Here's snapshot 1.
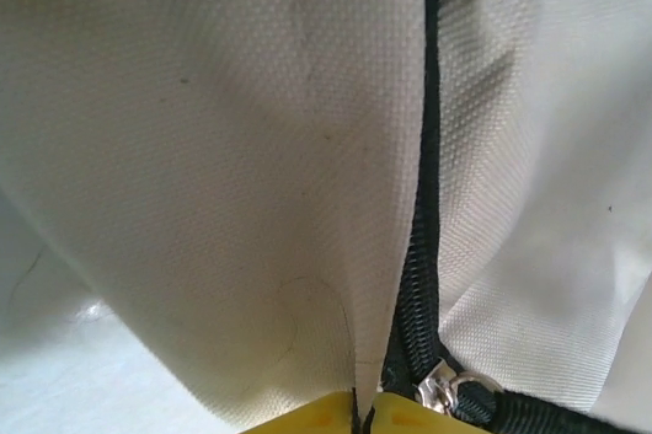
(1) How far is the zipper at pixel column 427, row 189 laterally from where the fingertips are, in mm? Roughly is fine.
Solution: Right 11 millimeters.
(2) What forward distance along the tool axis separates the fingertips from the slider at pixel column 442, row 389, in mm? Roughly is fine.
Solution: 10 millimeters.
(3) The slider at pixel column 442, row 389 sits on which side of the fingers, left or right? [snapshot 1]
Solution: Right.
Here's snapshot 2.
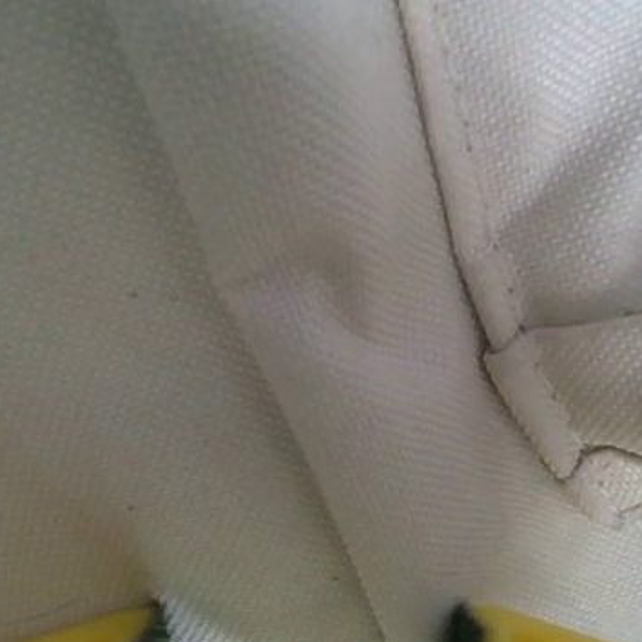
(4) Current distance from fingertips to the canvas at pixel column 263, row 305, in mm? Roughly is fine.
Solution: 47 millimeters.
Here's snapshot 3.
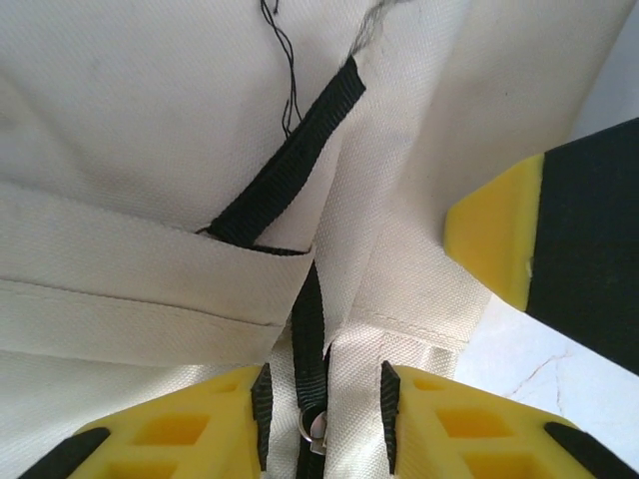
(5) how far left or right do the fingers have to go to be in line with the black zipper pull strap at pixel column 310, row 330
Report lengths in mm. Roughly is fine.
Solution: Left 5 millimeters.
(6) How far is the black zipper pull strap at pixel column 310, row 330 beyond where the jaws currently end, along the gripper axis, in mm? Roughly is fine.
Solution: 25 millimeters.
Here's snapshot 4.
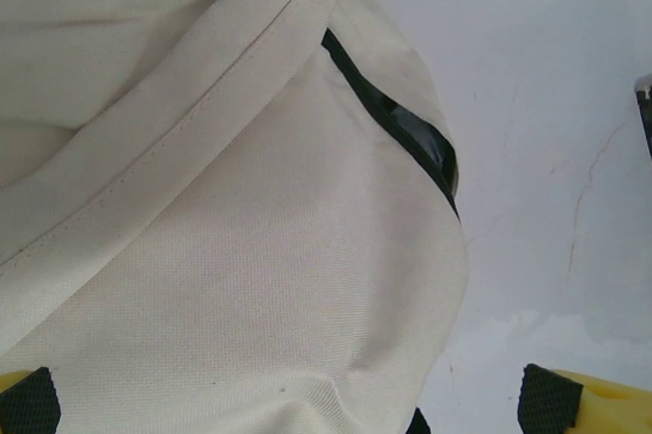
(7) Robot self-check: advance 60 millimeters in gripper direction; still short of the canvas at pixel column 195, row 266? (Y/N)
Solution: Y.
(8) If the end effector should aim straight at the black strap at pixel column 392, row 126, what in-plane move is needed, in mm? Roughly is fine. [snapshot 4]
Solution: Right 57 millimeters and up 3 millimeters.
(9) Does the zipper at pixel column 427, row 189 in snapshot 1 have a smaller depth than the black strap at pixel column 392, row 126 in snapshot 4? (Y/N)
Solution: Y.
